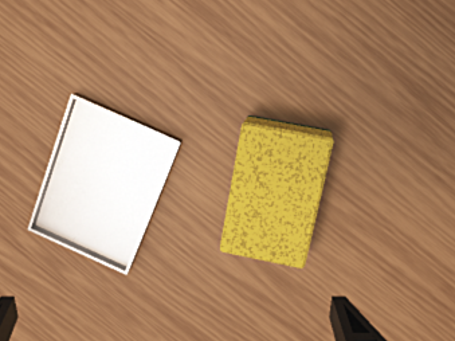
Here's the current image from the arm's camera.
1. What's the fingertip-to-target distance if the target is the tray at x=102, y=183 (cm)? Leave out the unit.
32.8
2. Give the lateral move that would center the gripper on the sponge. Answer in cm. Leave out the unit. Positive means left.
-6.2
3. how far left or right do the fingers have to go to be in line with the point at x=361, y=267
Answer in cm. Leave out the unit. Count left as positive.
-13.7
4. Along the approach direction, how far is the sponge past the fingertips (cm)? Leave out the unit.
24.6
5. How much does the wrist need to advance for the fingertips to be even with the point at x=361, y=267 (cm)? Leave out the unit.
25.7
